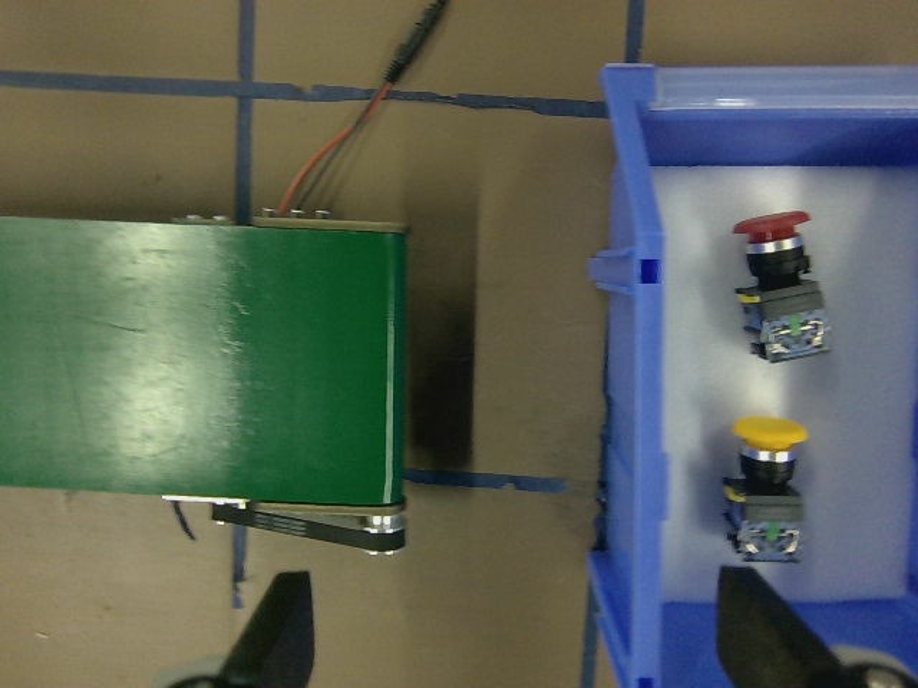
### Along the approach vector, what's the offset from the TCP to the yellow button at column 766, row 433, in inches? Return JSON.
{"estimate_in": 9.4}

